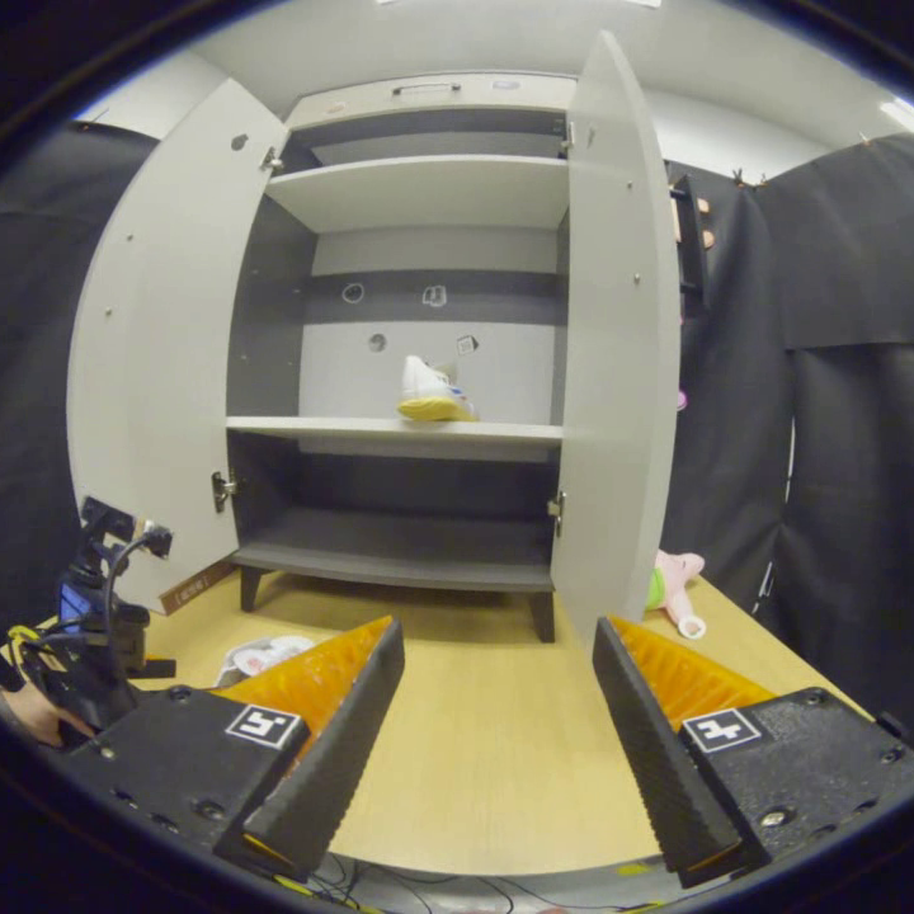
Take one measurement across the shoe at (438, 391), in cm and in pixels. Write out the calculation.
Actual size: about 7.3 cm
Opposite edges: (402, 385), (465, 396)
Size in pixels = sqrt((465 - 402)^2 + (396 - 385)^2) = 64 px
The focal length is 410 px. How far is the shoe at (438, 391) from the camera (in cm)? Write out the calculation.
Depth = focal length * actual size / size in pixels = 410 * 7.3 / 64 = 46.8 cm
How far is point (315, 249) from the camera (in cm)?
66.1
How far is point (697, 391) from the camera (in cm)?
93.3
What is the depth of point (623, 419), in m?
0.27
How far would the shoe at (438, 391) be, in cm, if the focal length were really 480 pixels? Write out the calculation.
Depth = focal length * actual size / size in pixels = 480 * 7.3 / 64 = 54.8 cm
